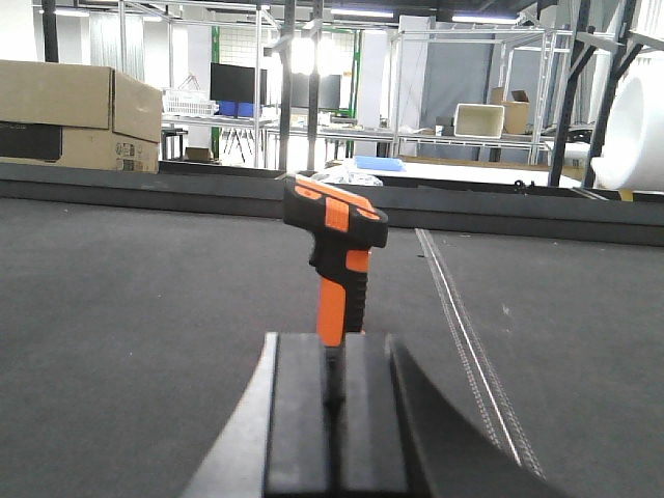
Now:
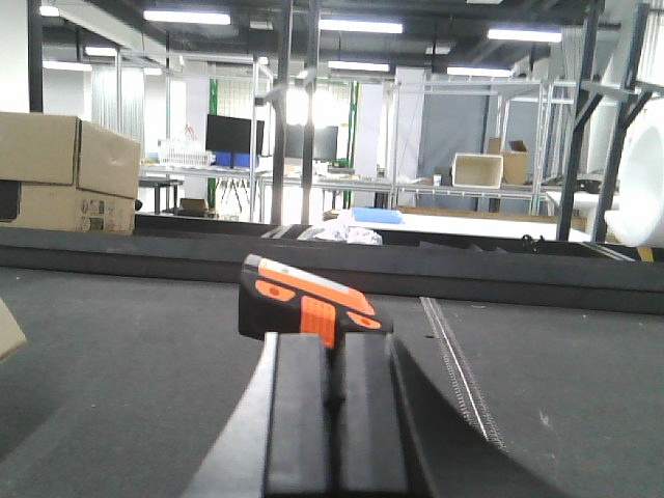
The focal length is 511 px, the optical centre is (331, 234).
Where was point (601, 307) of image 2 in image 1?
[571, 237]
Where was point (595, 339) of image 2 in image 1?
[560, 260]
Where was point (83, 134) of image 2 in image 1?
[116, 83]
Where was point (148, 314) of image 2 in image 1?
[186, 238]
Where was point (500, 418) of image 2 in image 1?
[472, 309]
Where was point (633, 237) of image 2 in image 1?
[614, 180]
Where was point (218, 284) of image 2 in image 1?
[240, 217]
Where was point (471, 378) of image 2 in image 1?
[452, 283]
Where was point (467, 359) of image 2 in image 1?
[451, 272]
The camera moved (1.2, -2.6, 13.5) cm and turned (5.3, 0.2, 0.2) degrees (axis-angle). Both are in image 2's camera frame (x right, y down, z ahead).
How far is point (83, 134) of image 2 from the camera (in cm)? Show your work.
In image 1: (116, 83)
Lens distortion: small
With the camera's turn undone = (116, 83) rotated by (-5.3, -0.2, -0.2) degrees = (118, 134)
Shift in x = 118 − 83 = 35 px
Pixels from centre = 118 − 331 = -213 px
Depth = (focal length × move right − pixels from centre × move ahead) / shift = (511 × 1.2 − (-213) × 13.5) / 35 = (613.2 − (-2875.5)) / 35 = 3488.7 / 35 = 99.7 cm
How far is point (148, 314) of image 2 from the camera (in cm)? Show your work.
In image 1: (186, 238)
Lens distortion: small
With the camera's turn undone = (186, 238) rotated by (-5.3, -0.2, -0.2) degrees = (183, 286)
Shift in x = 183 − 148 = 35 px
Pixels from centre = 183 − 331 = -148 px
Depth = (focal length × move right − pixels from centre × move ahead) / shift = (511 × 1.2 − (-148) × 13.5) / 35 = (613.2 − (-1998)) / 35 = 2611.2 / 35 = 74.6 cm
